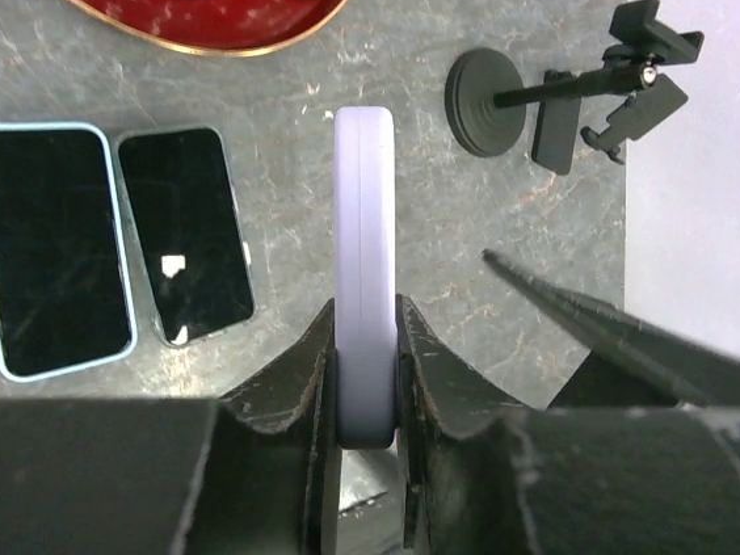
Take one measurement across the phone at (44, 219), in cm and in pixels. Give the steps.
Real size: about 15.0 cm
Edges: (30, 124), (67, 372)
Apparent size = sqrt((67 - 30)^2 + (372 - 124)^2) = 251 px
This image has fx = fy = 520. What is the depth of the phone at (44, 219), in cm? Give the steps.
Distance from the camera = focal length * real size / apparent size = 520 * 15.0 / 251 = 31.1 cm
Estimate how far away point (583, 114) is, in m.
0.657
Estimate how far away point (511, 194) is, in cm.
57.9
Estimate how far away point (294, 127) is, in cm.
41.1
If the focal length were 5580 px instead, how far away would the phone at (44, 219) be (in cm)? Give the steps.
Distance from the camera = focal length * real size / apparent size = 5580 * 15.0 / 251 = 333.5 cm
